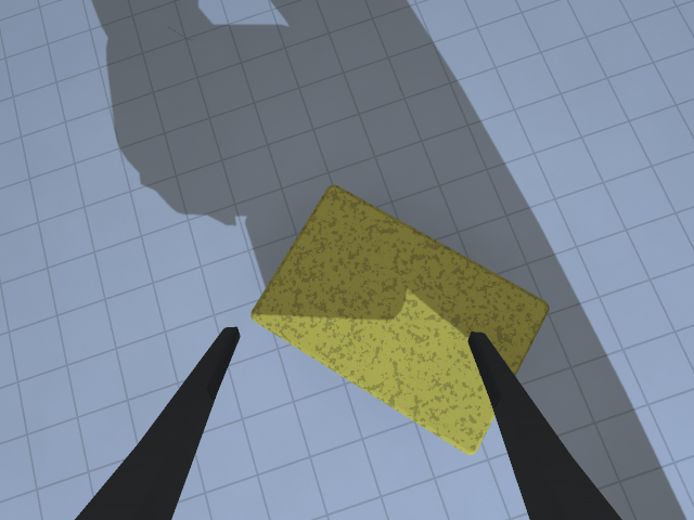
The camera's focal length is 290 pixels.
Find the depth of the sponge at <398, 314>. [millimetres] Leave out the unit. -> 117
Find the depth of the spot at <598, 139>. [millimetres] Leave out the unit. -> 158
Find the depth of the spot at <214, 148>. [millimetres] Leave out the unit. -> 165
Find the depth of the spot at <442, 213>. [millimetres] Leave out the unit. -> 156
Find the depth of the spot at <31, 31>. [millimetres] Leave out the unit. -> 180
